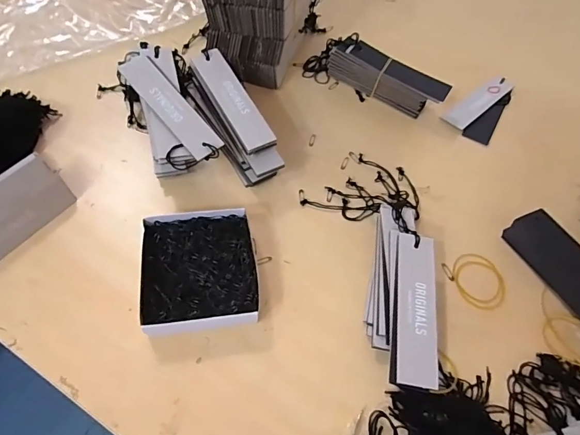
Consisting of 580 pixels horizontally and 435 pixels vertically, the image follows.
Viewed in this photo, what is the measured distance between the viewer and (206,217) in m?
0.370

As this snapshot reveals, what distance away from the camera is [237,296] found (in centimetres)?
33.5

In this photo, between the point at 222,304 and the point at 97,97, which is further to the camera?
the point at 97,97

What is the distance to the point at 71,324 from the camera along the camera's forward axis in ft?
1.078

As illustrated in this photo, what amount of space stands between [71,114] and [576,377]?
1.866ft

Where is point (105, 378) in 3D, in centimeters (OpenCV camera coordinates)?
(-15.0, 13.0, 31.0)

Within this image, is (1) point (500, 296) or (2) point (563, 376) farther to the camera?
(1) point (500, 296)

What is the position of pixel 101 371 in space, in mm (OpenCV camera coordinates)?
(-154, 126, 312)

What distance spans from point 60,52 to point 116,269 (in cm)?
32.9

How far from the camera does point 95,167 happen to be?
0.413 meters

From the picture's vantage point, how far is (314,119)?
47.7 centimetres

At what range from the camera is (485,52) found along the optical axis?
584 mm

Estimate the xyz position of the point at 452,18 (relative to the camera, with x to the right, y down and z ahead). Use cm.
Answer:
(25.1, -30.9, 62.4)

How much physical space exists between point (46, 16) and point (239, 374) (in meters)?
0.532

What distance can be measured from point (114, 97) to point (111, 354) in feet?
0.993

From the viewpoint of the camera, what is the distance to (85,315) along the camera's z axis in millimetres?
333

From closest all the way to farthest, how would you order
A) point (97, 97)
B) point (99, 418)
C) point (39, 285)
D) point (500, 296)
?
point (99, 418) → point (39, 285) → point (500, 296) → point (97, 97)

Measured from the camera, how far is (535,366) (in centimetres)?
34.3

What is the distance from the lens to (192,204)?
0.405m

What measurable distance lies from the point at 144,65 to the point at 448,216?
34.5 centimetres

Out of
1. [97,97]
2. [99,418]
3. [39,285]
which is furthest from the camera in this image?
[97,97]

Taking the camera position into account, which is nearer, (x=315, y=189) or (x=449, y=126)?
(x=315, y=189)

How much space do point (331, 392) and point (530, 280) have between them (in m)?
0.224
